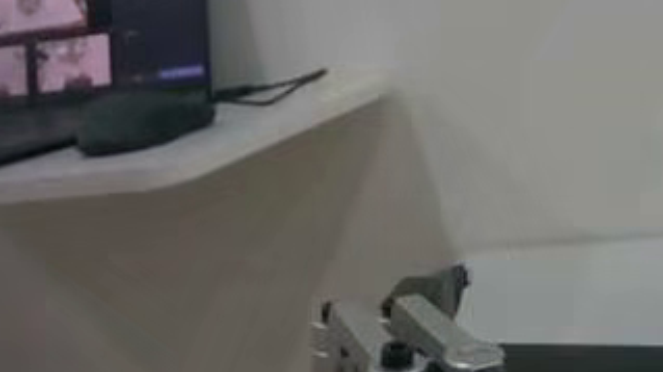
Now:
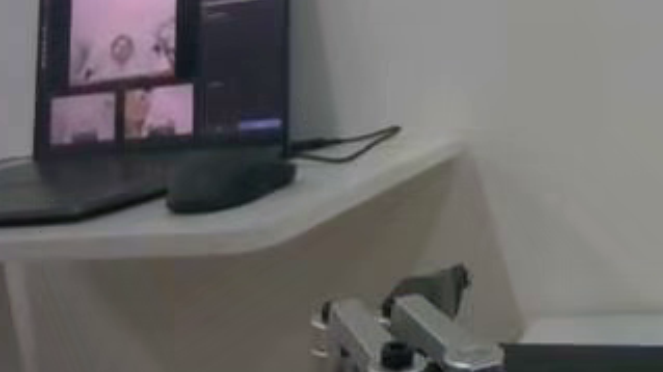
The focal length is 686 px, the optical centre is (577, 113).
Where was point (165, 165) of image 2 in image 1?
[80, 113]
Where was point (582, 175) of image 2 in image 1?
[510, 111]
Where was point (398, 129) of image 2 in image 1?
[324, 71]
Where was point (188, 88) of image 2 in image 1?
[102, 38]
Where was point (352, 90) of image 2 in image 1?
[275, 35]
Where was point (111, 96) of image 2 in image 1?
[20, 49]
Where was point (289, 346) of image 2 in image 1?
[228, 293]
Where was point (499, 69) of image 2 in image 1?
[423, 9]
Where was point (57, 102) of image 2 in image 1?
out of view
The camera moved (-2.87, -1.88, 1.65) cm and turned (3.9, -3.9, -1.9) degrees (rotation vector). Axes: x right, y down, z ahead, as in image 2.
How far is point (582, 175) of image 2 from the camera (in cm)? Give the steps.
In image 1: (510, 111)
Lens distortion: small
Without the rotation = (510, 111) rotated by (-3.9, 3.9, 1.9) degrees = (556, 156)
Disparity in x = 556 - 582 = -26 px
Pixels from centre = 556 - 577 = -21 px
Depth = (focal length × move right - pixels from centre × move ahead) / disparity = (686 × (-2.87) - (-21) × 1.65) / (-26) = (-1968.82 - (-34.65)) / (-26) = -1934.17 / (-26) = 74.4 cm
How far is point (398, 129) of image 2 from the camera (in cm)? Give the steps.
In image 1: (324, 71)
Lens distortion: small
Without the rotation = (324, 71) rotated by (-3.9, 3.9, 1.9) degrees = (377, 111)
Disparity in x = 377 - 398 = -21 px
Pixels from centre = 377 - 577 = -200 px
Depth = (focal length × move right - pixels from centre × move ahead) / disparity = (686 × (-2.87) - (-200) × 1.65) / (-21) = (-1968.82 - (-330)) / (-21) = -1638.82 / (-21) = 78.0 cm
